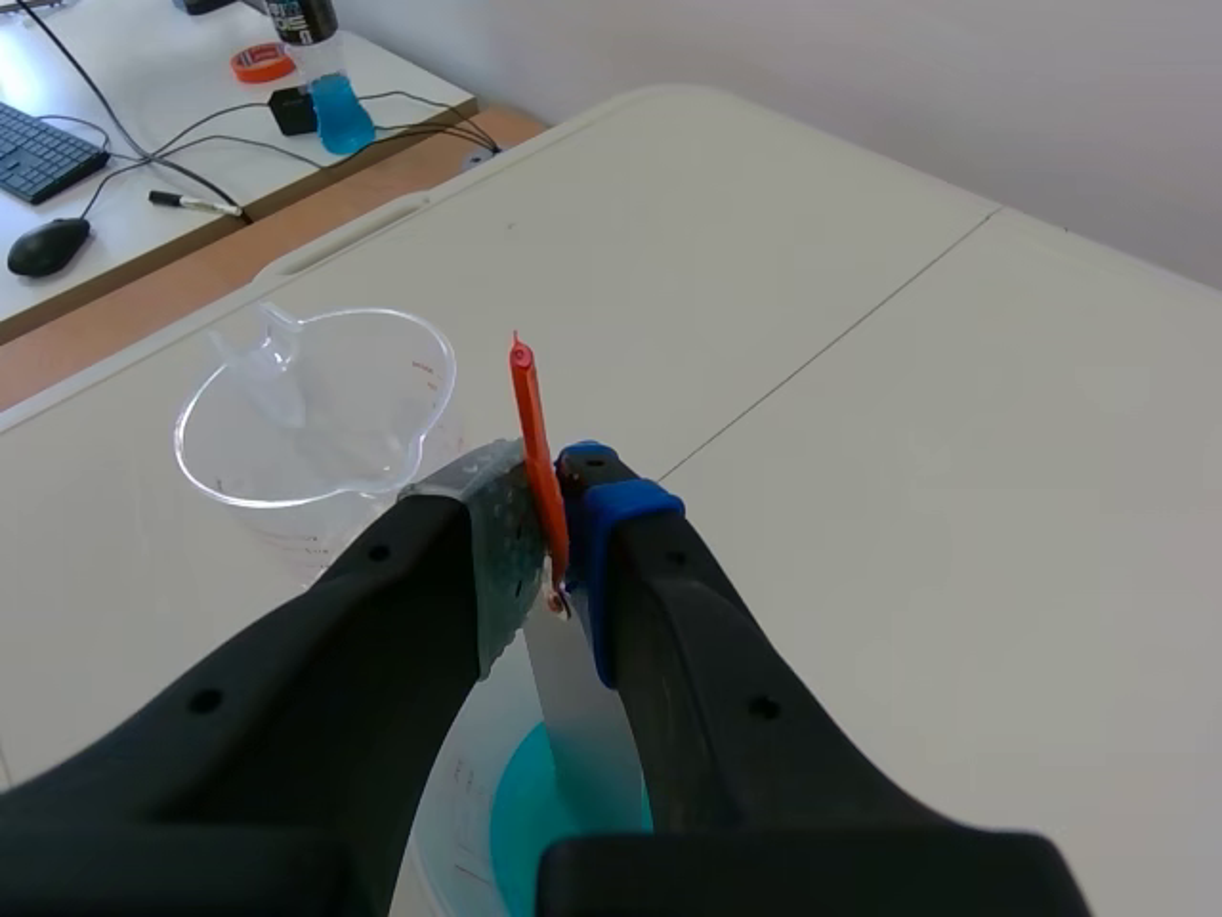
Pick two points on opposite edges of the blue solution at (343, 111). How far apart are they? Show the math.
True span ≈ 5.7 cm
Opposite edges: (318, 125), (359, 104)
Span in pixels = √((359 − 318)² + (125 − 104)²) = 46 px
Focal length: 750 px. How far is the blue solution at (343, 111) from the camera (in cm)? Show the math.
Depth = focal length × true span / span in pixels = 750 × 5.7 / 46 = 92.9 cm
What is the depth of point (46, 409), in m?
0.381
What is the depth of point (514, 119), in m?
0.973
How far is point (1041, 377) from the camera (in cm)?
34.4
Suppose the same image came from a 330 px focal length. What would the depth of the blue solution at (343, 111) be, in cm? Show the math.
Depth = focal length × true span / span in pixels = 330 × 5.7 / 46 = 40.9 cm
